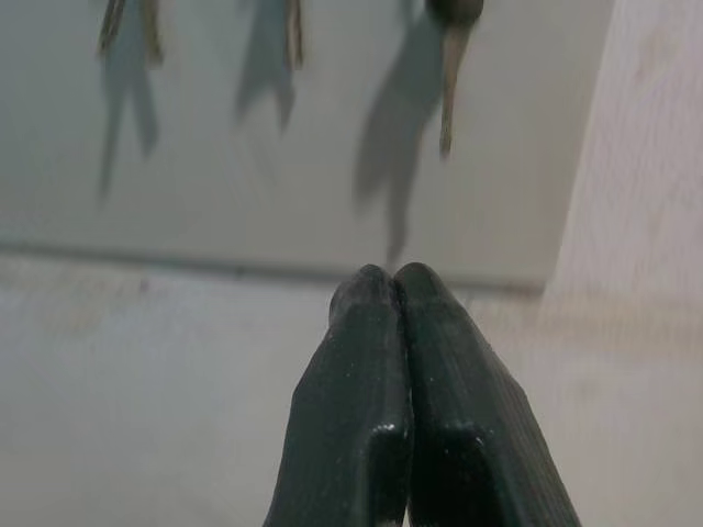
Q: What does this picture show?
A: A dark two-fingered gripper points toward a pale grey panel, in front of which several thin metallic, key-like objects hang and cast shadows.
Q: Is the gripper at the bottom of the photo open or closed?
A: Closed
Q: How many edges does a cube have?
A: 12
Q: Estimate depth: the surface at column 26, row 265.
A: 25 cm
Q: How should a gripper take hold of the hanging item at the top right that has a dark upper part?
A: Gently, by its dark upper part
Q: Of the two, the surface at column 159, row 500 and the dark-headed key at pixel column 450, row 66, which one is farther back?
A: the surface at column 159, row 500
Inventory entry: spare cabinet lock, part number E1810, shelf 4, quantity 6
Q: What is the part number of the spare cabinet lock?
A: E1810
